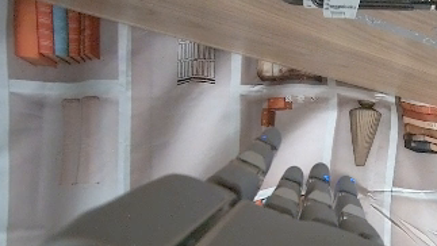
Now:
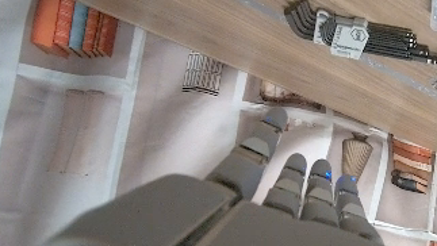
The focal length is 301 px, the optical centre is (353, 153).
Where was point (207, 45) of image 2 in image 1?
[194, 30]
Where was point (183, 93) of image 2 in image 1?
[179, 86]
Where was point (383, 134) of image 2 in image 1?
[390, 98]
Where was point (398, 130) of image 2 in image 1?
[405, 91]
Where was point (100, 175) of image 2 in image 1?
[111, 181]
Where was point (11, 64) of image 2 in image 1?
[1, 81]
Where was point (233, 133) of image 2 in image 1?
[236, 120]
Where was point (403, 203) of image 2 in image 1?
[419, 165]
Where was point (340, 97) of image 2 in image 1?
[340, 65]
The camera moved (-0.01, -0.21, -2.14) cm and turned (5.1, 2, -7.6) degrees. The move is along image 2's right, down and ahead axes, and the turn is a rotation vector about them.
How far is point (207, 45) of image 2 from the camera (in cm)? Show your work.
In image 1: (194, 30)
Lens distortion: small, but non-square pixels can throw off triangulation
Depth ~ 50.9 cm
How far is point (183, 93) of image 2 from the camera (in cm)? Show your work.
In image 1: (179, 86)
Lens distortion: small, but non-square pixels can throw off triangulation
Depth ~ 56.1 cm
